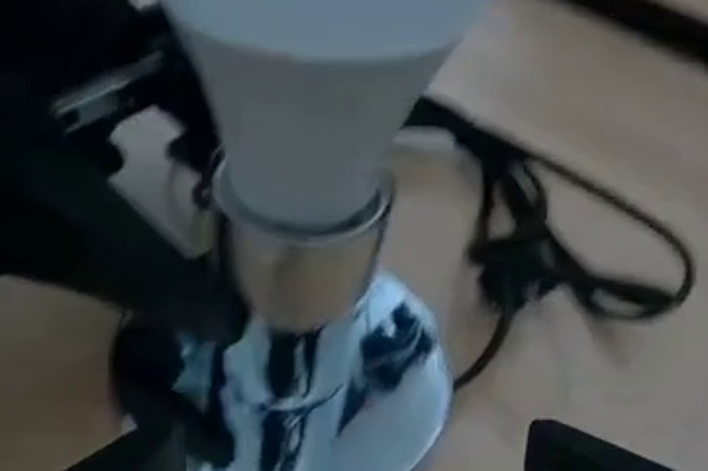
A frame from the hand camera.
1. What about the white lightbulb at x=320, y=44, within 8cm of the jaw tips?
yes
